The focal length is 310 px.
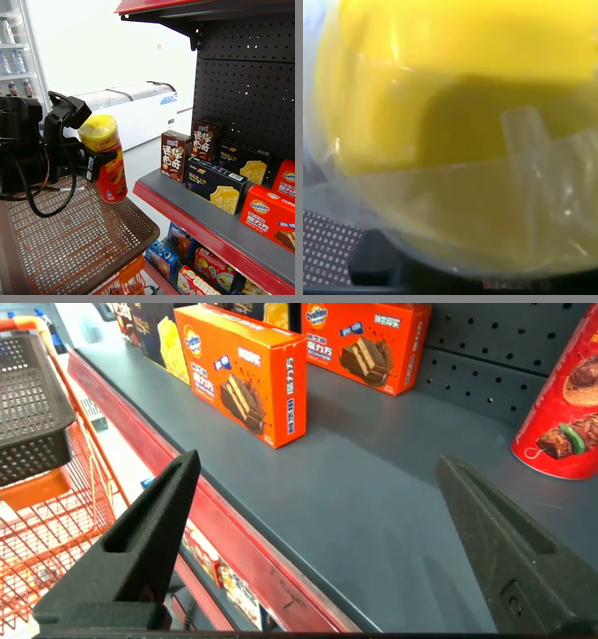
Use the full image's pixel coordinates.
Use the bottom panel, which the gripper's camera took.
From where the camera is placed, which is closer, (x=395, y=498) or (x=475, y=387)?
(x=395, y=498)

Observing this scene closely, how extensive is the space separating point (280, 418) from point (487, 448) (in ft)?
0.76

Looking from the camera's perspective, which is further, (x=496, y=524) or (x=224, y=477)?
(x=224, y=477)

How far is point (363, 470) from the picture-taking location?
0.30 metres

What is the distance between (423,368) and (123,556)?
1.456ft

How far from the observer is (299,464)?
0.31 m

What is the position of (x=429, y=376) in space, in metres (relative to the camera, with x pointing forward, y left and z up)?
(0.423, -0.182, 0.132)

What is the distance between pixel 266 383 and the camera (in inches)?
11.57

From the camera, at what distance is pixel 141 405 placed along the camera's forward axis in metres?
0.41

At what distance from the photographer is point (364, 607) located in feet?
0.68

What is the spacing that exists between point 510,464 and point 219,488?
0.982ft

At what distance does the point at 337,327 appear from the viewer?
44.7cm

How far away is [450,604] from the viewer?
207mm

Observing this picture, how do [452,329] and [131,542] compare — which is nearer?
[131,542]

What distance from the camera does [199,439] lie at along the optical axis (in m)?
0.34

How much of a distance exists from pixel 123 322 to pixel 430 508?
605 millimetres

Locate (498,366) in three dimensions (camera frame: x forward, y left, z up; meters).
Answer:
(0.365, -0.240, 0.125)

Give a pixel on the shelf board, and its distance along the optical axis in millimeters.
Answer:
(373, 518), 260 millimeters
